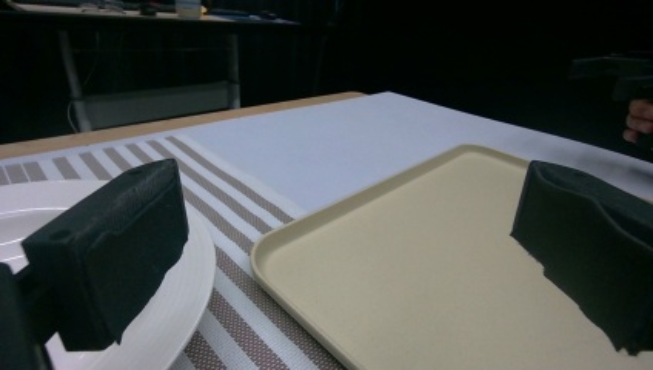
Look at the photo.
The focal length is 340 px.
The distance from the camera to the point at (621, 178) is 44.3 centimetres.
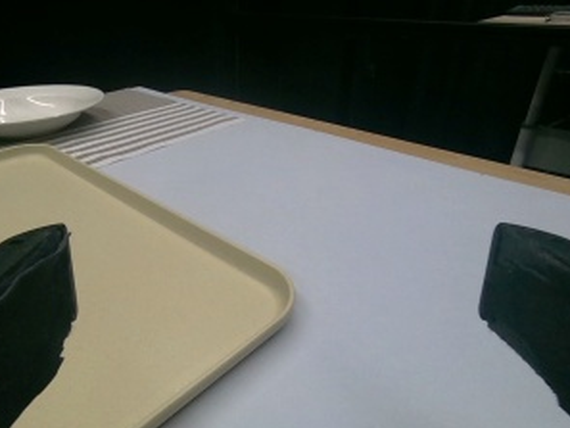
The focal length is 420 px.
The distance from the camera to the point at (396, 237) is 32.3 centimetres.
